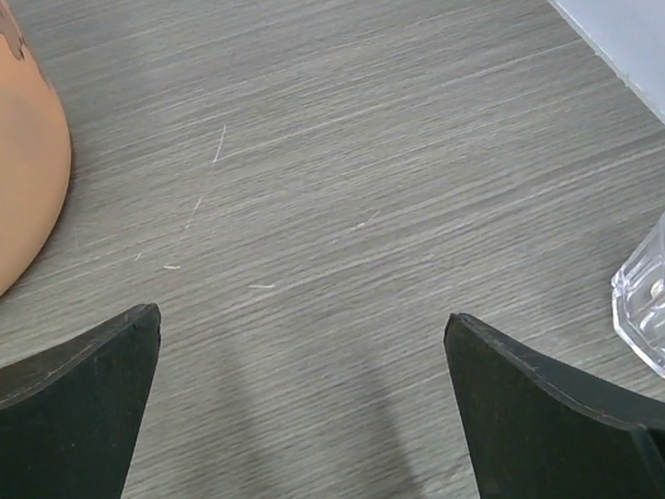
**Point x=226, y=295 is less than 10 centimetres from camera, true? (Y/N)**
N

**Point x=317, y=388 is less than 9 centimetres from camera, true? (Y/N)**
N

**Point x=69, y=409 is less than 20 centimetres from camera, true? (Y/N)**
Y

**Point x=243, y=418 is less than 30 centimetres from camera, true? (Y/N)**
Y

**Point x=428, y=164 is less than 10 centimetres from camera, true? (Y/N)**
N

